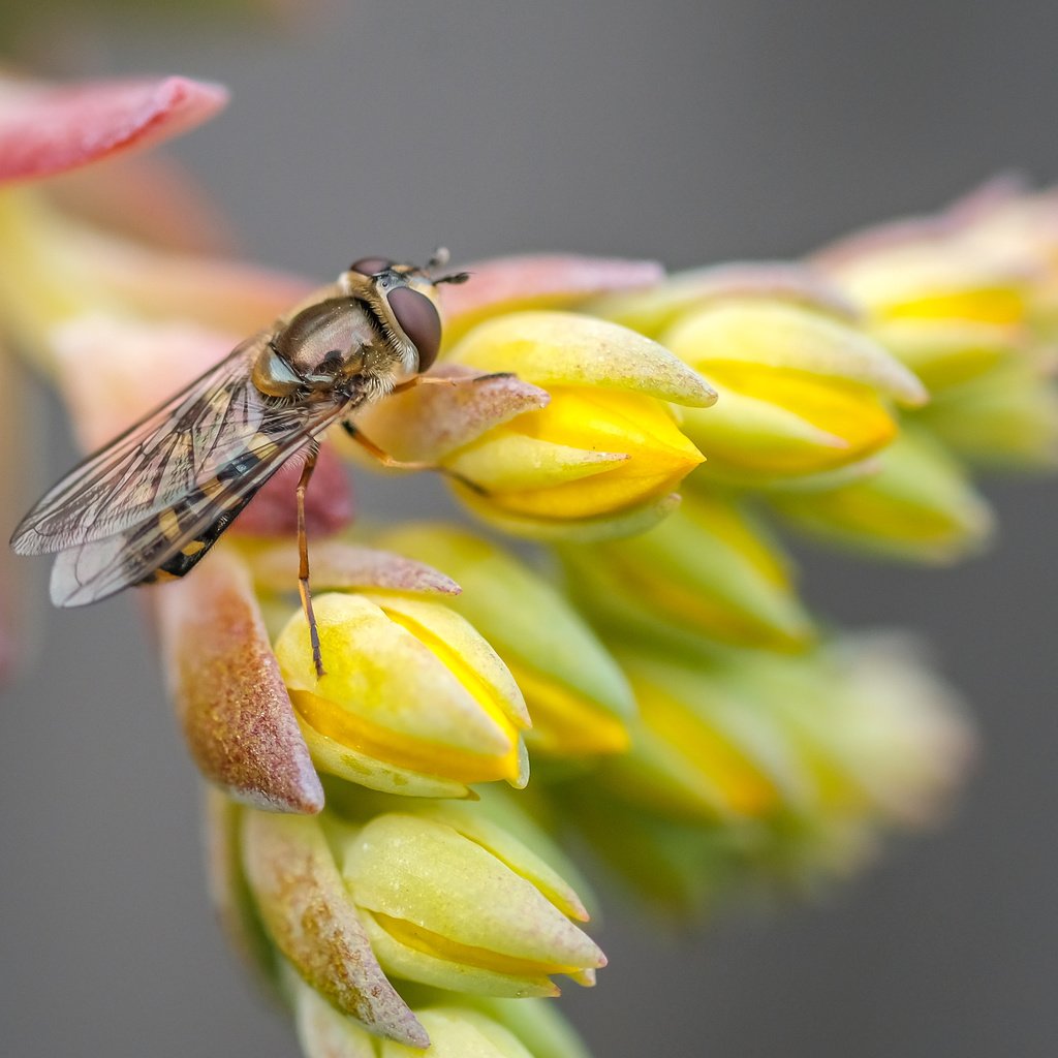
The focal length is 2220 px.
The straight-line distance between the fly on flower near (236, 437) and the green flower bud near (460, 910) is 1.2 cm.
The yellow flower bud near (579, 427) lies at a distance from the spot at (1055, 426) of about 1.5 cm.
The depth at the fly on flower is 5.0 cm.
The depth at the yellow flower bud near (579, 427) is 4.6 cm.
The z-distance from the camera to the spot at (1044, 359) is 5.3 cm.
